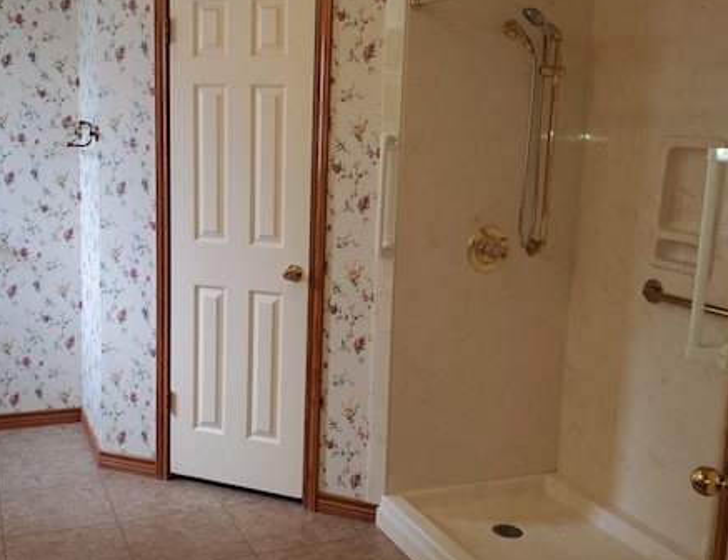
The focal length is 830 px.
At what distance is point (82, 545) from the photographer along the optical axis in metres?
2.80

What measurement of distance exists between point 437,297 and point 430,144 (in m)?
0.55

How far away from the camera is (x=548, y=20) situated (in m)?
3.03

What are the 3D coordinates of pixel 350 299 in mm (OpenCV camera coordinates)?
(-49, 70, 3036)

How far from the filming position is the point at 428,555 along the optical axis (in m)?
2.75

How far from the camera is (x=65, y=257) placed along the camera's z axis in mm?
3872

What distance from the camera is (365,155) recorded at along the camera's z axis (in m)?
2.95

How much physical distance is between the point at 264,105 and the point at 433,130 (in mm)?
633

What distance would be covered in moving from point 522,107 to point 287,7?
0.92 metres

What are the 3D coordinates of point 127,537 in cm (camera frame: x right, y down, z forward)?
(-83, 90, 287)

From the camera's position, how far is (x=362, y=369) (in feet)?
10.0

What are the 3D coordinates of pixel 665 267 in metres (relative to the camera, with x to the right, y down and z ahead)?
(1.01, -0.04, 2.82)

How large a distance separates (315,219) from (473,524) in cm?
124

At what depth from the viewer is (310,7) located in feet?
9.64

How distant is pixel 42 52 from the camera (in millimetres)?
3684

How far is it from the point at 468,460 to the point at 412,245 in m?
0.87

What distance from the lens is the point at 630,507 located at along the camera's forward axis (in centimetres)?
302

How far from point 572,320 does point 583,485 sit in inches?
25.2
